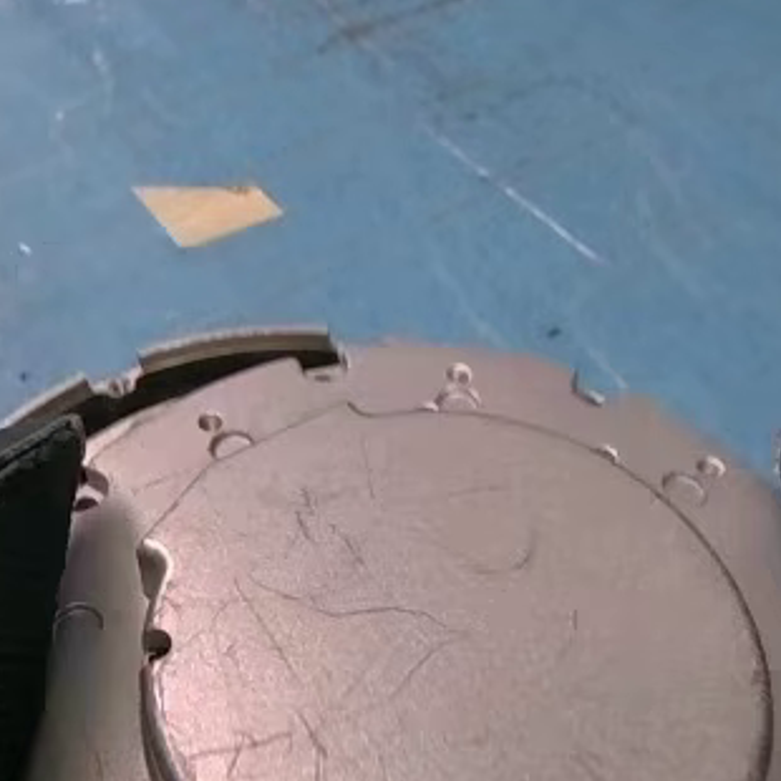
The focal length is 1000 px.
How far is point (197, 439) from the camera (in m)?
0.10
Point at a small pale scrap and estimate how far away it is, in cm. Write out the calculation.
Position in the image: (195, 215)
Edges: (158, 218), (281, 215)
Size in the image = √((281 − 158)² + (218 − 215)²) = 123 px
Real size ≈ 2.8 cm
Distance = focal length × real size / size in the image = 1000 × 2.8 / 123 = 22.8 cm
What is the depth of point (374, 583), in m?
0.09
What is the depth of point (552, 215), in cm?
21.0
